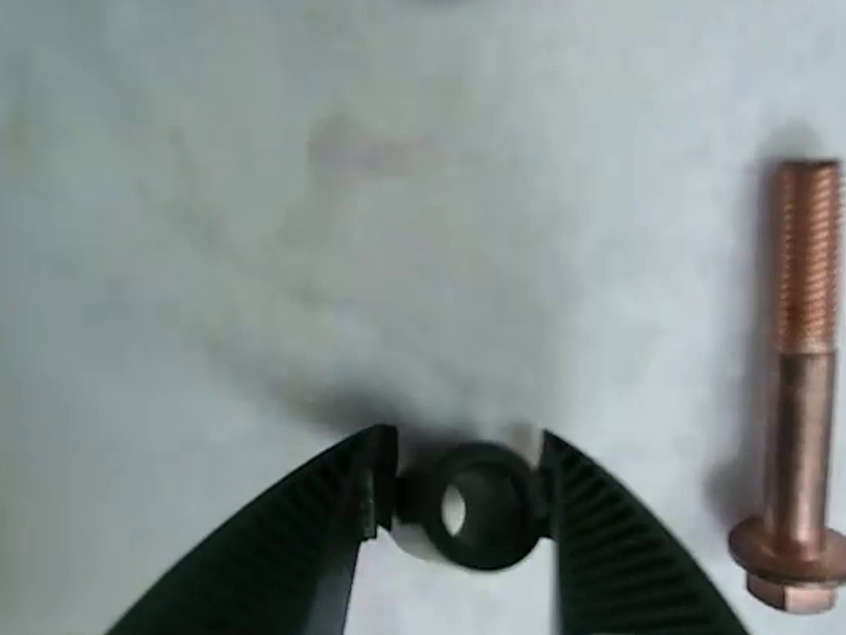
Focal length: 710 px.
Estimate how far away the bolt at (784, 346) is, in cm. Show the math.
Physical size: about 7.2 cm
Opposite edges: (776, 168), (797, 613)
Size in the image = sqrt((797 - 776)^2 + (613 - 168)^2) = 445 px
Distance = focal length * physical size / size in the image = 710 * 7.2 / 445 = 11.5 cm
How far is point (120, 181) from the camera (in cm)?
11.2
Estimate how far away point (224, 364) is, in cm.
12.3
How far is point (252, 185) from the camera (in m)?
0.11
